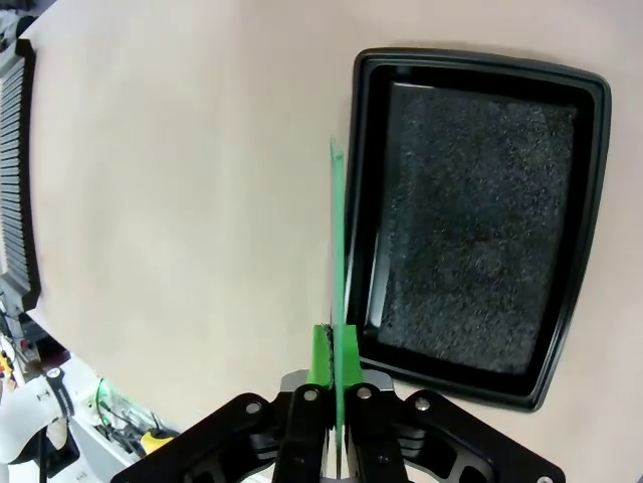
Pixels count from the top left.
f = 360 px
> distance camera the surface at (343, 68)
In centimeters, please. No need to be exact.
21
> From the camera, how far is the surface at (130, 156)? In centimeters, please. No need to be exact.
32
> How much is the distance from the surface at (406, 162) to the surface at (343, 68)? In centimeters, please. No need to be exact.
8
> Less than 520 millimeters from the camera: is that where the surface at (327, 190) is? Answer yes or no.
yes
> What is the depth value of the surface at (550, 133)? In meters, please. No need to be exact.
0.16
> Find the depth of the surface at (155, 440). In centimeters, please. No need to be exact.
63
